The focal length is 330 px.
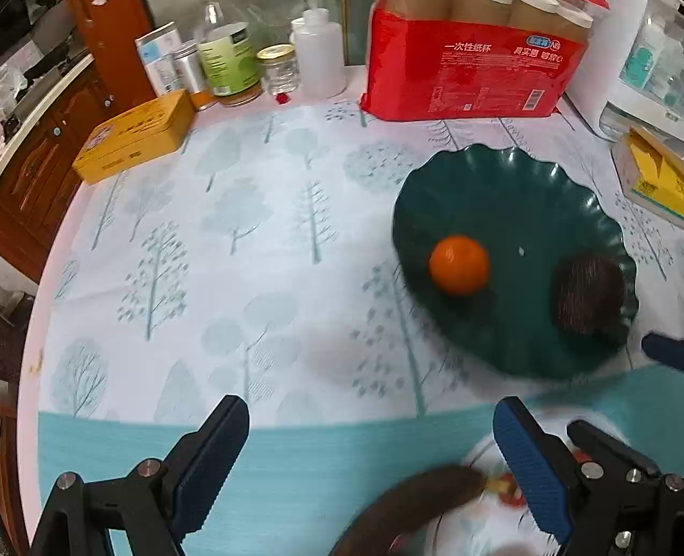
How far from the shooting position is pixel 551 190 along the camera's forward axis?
0.941 feet

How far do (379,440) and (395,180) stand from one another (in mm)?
239

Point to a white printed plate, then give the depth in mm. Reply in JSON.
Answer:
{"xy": [482, 533], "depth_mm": 164}

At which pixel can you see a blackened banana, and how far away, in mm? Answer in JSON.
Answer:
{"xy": [396, 527], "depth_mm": 150}

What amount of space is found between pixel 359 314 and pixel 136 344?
204 millimetres

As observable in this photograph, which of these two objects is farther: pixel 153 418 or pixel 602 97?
pixel 602 97

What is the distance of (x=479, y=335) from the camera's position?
8.67 inches

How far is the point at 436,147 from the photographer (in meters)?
0.341

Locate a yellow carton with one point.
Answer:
(659, 183)

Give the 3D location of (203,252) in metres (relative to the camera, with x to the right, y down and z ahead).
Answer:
(-0.131, -0.026, 0.294)

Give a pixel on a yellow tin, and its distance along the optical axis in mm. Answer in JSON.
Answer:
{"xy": [137, 135], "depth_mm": 347}

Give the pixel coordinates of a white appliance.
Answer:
[654, 65]

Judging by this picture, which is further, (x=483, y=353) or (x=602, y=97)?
(x=602, y=97)

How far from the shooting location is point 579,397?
202 mm

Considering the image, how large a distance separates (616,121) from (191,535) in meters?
0.683

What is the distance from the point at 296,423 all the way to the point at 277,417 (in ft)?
0.049

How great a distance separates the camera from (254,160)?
1.150 ft

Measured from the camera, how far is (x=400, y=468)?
19.5cm

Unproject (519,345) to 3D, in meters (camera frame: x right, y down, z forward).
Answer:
(0.133, 0.048, 0.218)

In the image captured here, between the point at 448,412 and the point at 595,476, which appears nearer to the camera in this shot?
the point at 595,476

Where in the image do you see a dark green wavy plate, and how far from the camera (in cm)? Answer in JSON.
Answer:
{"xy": [509, 189], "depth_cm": 29.5}

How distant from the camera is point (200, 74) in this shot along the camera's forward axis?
1.244 ft

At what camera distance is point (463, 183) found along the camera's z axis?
11.62 inches
